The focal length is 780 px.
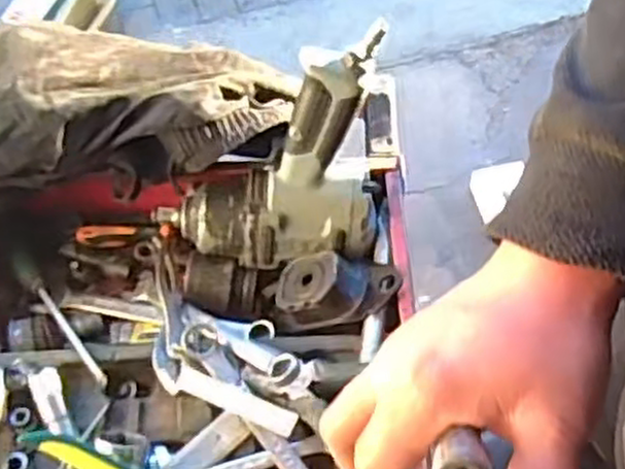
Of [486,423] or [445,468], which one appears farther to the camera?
[486,423]

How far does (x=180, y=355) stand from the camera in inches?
23.93

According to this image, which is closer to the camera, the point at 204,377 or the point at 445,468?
the point at 445,468

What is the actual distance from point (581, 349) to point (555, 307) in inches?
0.83

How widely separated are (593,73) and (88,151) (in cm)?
40.4

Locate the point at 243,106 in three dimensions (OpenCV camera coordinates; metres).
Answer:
(-0.054, -0.102, 0.639)

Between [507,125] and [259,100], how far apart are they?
114.2 cm

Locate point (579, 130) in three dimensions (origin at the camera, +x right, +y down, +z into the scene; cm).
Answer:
(11.9, -4.6, 34.1)

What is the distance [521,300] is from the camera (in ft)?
1.101

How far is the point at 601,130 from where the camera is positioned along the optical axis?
0.334m

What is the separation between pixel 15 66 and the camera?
0.630 meters

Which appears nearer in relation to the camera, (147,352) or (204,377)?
(204,377)

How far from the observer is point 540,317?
0.327m

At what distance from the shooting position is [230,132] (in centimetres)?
61.9

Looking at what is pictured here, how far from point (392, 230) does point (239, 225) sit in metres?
0.127

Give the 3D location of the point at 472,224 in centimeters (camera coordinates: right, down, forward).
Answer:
(31.5, -1.9, 151.3)

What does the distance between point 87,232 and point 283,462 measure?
0.959ft

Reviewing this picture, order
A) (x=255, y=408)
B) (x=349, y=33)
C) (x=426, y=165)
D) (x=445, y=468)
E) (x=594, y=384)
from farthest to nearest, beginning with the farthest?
(x=349, y=33)
(x=426, y=165)
(x=255, y=408)
(x=594, y=384)
(x=445, y=468)

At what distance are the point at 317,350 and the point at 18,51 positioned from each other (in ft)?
1.105

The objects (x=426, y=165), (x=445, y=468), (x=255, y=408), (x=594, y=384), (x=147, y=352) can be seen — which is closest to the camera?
(x=445, y=468)

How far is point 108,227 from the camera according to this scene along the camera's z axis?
2.384 feet

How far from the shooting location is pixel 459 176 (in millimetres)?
1610

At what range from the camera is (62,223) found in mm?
740
